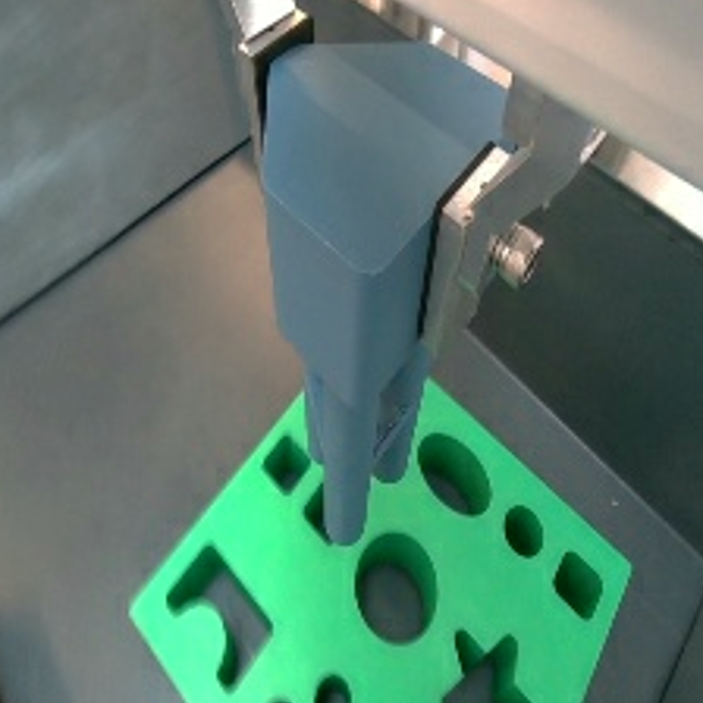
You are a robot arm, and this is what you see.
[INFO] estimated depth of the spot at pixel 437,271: 124 millimetres
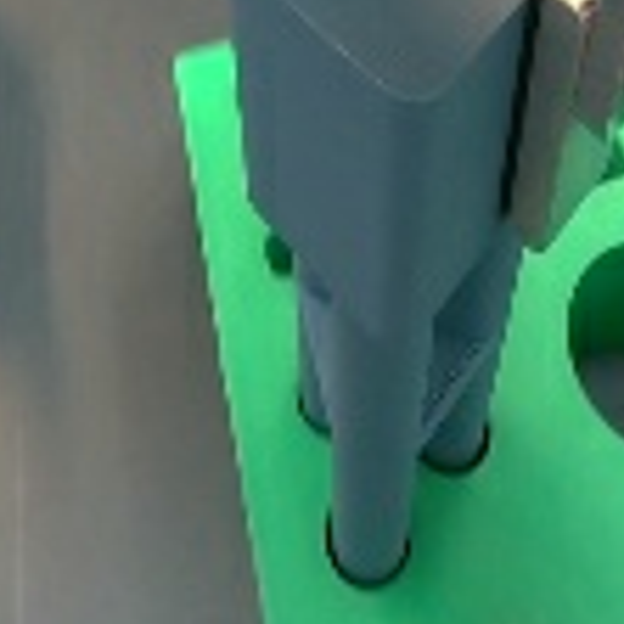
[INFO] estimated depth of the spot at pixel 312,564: 222 millimetres
